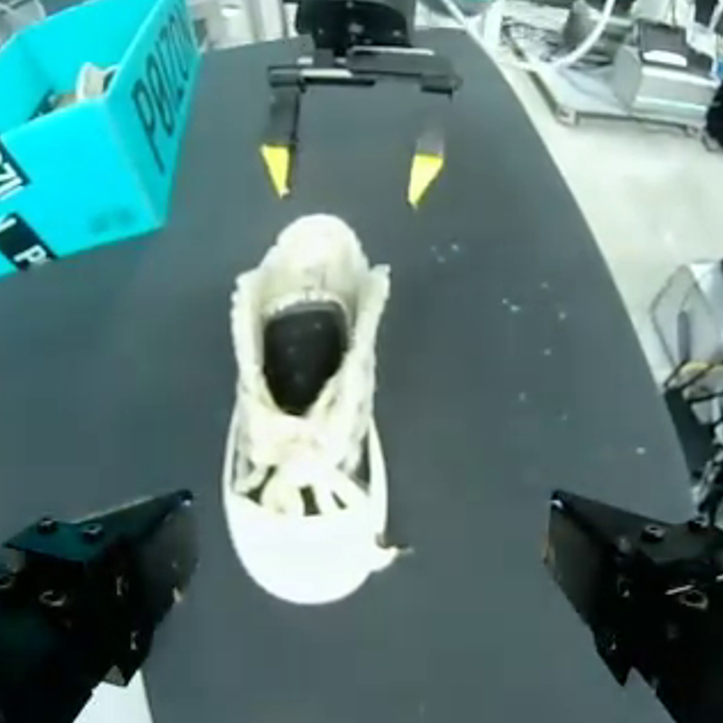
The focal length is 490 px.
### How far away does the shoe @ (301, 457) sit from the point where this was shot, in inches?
9.4 inches

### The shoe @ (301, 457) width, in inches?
2.9 inches

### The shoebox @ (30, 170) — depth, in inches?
13.0 inches

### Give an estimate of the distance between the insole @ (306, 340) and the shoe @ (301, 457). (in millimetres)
69 millimetres

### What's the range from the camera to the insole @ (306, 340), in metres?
0.275 metres

